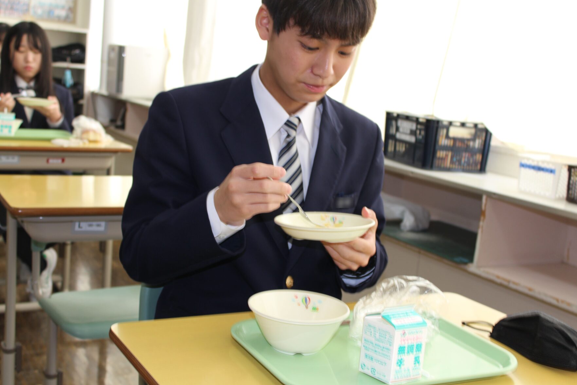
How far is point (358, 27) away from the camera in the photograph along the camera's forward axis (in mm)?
1189

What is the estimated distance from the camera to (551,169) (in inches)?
78.6

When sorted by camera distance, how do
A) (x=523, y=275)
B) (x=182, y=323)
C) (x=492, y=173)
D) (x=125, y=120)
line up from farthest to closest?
1. (x=125, y=120)
2. (x=492, y=173)
3. (x=523, y=275)
4. (x=182, y=323)

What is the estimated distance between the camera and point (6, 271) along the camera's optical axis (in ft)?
7.25

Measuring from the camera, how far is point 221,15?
14.1ft

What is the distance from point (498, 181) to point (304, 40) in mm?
1379

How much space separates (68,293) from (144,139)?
3.14ft

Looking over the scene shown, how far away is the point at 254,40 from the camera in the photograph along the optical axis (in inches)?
164

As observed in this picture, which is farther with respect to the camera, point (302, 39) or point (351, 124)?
point (351, 124)

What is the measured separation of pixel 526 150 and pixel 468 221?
511mm

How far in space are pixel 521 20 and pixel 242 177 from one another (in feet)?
5.56

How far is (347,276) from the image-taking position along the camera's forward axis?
1351 mm

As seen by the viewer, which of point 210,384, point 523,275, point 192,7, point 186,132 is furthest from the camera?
point 192,7

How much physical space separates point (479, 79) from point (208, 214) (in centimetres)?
172

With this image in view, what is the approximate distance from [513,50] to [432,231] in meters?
0.81

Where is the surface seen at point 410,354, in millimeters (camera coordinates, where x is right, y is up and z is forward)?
(185, -245, 897)

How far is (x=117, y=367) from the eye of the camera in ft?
8.69

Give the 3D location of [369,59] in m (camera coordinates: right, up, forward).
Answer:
(0.41, 0.67, 2.98)

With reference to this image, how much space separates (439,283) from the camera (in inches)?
92.8

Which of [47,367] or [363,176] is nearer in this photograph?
[363,176]

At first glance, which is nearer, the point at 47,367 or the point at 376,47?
the point at 47,367

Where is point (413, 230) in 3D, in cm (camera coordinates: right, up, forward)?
(54, -16, 257)

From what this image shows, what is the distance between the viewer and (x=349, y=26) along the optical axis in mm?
1175
